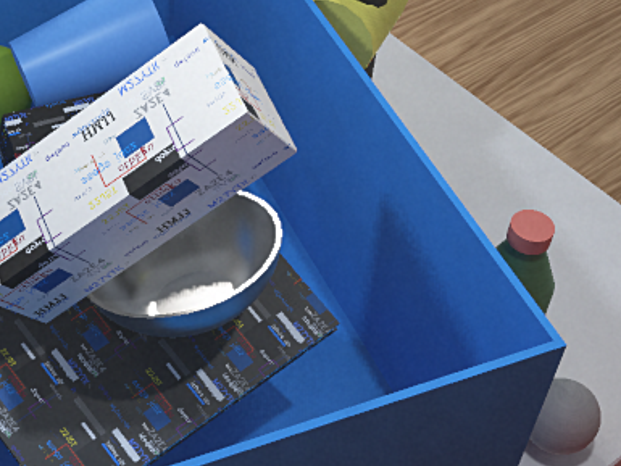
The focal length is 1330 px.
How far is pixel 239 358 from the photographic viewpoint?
889 millimetres

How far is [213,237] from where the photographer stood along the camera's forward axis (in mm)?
913

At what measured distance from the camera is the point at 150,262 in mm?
909

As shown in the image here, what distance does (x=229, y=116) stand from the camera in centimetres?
74.8

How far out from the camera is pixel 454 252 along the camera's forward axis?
0.870m

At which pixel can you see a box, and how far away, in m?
[120, 178], 0.768 m

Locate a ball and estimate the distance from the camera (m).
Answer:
(566,418), 0.959 m

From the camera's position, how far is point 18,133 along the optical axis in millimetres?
1033

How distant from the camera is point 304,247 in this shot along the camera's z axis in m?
1.112

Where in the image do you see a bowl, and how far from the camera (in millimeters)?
(197, 273), 903 millimeters

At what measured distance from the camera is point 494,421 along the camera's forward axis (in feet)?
2.667

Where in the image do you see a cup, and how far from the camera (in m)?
(91, 44), 1.032 m
